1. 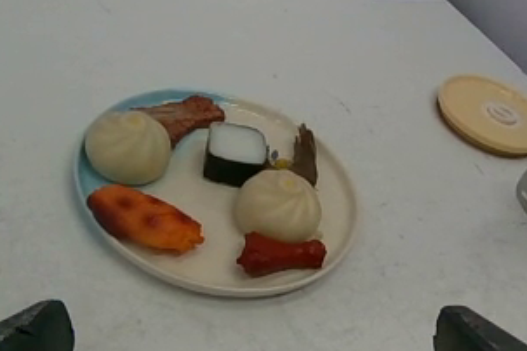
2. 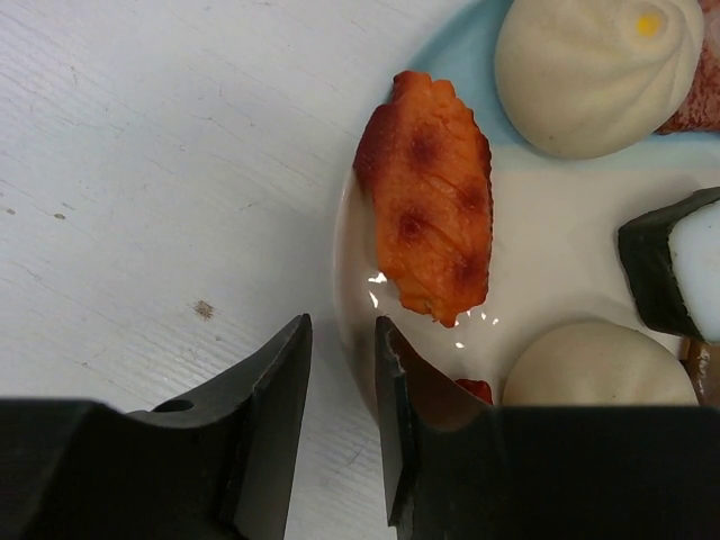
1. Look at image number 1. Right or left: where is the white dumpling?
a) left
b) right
a
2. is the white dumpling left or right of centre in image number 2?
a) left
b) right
b
